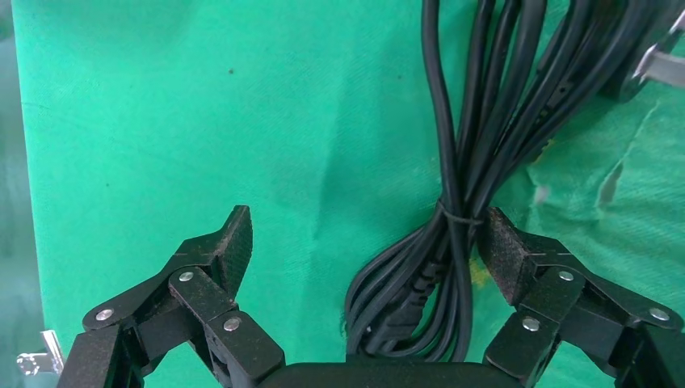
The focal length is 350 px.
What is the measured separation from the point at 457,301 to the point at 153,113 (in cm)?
20.2

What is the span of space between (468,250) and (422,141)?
0.05 metres

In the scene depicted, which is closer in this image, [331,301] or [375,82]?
[375,82]

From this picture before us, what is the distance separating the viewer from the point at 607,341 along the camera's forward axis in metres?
0.10

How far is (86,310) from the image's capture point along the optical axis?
0.31m

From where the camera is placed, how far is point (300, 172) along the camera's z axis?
0.18 m

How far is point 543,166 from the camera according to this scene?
0.439 feet

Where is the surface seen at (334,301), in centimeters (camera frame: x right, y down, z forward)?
(-0.5, 5.7, 19.2)

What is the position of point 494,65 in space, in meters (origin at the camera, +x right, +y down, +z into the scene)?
(0.055, -0.048, 0.127)

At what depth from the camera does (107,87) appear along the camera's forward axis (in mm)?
225

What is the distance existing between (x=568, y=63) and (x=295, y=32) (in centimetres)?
11.1

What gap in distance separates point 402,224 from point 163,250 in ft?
0.57

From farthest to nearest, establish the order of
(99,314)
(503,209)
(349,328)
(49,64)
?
(49,64) → (349,328) → (503,209) → (99,314)

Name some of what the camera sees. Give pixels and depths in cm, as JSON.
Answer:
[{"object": "coil", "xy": [461, 185], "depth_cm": 14.2}]

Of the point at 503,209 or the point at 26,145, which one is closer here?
the point at 503,209

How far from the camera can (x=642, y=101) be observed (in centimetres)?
11.5

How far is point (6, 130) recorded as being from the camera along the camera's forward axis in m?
0.29

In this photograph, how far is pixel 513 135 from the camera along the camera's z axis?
0.418 feet
